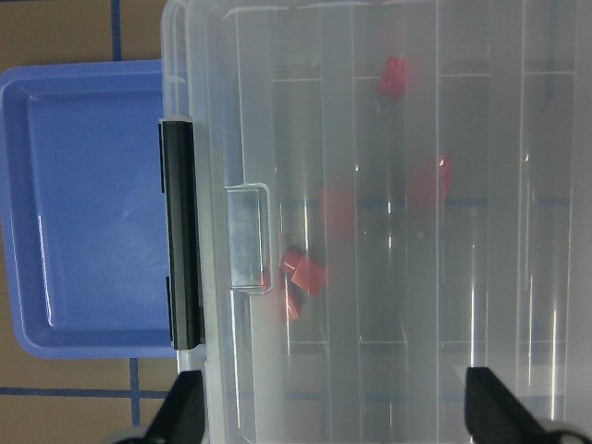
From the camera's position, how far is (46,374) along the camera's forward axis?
1.753 ft

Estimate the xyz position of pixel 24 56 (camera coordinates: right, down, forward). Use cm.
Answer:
(-31.4, -19.2, 49.0)

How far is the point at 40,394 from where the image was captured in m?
0.54

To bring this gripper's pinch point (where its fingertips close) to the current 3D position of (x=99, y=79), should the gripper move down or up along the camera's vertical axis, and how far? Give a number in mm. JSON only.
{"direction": "up", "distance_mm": 216}

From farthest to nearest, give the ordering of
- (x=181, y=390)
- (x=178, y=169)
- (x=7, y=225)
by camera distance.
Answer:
1. (x=7, y=225)
2. (x=178, y=169)
3. (x=181, y=390)

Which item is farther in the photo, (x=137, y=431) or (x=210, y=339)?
(x=137, y=431)

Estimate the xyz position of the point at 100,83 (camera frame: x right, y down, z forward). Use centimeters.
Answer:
(-22.0, -15.5, 47.5)

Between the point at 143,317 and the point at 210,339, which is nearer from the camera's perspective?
the point at 210,339

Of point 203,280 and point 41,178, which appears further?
point 41,178

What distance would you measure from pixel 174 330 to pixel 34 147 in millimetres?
318

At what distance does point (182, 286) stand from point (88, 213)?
24.4 centimetres

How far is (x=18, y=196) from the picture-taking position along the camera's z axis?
1.598 ft

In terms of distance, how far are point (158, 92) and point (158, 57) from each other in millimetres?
39

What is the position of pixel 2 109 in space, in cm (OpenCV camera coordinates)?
(-32.6, -12.6, 47.0)

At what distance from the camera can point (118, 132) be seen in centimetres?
49.3

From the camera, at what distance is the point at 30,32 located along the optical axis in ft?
1.60

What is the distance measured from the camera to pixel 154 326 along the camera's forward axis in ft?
1.70

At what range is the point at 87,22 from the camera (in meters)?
0.48

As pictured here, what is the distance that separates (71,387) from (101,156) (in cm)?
29.0

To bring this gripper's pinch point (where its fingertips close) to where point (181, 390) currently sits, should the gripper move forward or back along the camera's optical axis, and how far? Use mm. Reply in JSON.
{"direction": "back", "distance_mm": 30}

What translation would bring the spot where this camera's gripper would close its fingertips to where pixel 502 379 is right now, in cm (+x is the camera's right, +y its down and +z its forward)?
(12.8, 5.0, 13.4)

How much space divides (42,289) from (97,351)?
0.333 ft

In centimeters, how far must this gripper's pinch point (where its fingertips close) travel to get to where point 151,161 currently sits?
40.3

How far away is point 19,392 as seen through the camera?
1.771 ft

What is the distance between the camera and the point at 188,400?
0.13 m

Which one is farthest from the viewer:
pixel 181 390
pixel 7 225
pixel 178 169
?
pixel 7 225

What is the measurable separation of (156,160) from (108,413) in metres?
0.32
